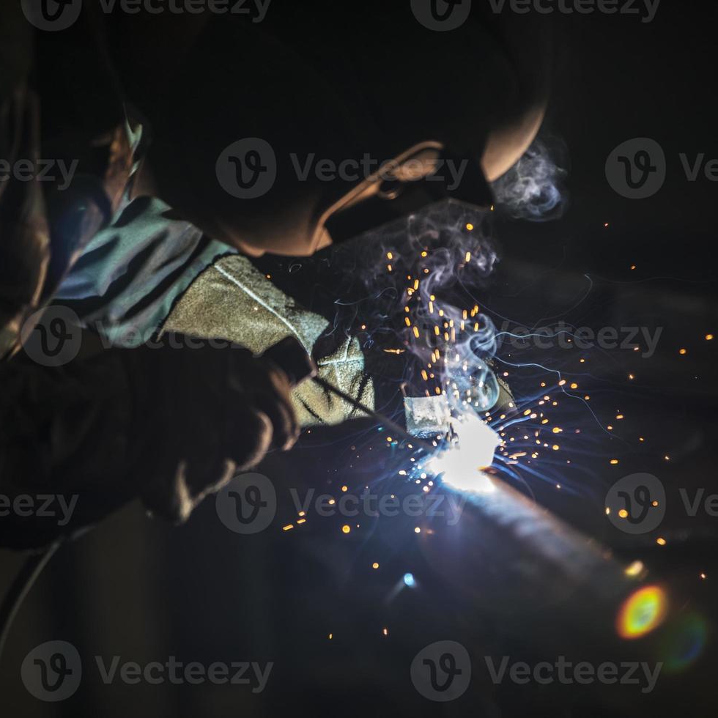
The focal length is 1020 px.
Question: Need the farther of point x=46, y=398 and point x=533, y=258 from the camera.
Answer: point x=533, y=258

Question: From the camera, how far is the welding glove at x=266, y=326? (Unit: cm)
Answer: 116.0 centimetres

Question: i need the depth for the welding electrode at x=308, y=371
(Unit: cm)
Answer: 108.6 centimetres

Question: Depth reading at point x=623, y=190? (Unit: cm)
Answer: 120.8 centimetres

